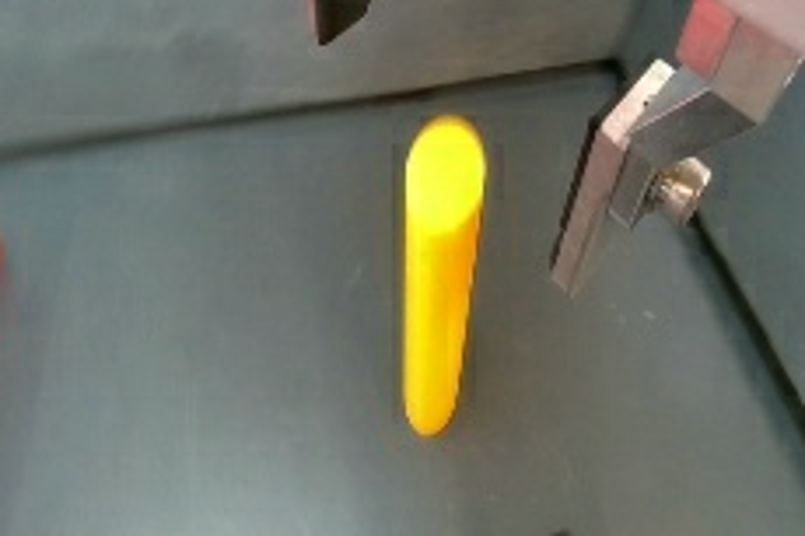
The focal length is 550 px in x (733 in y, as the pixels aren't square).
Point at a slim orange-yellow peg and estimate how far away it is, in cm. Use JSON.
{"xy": [446, 162], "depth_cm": 16.1}
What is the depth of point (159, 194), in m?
0.290
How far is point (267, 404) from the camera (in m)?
0.233
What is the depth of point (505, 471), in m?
0.219
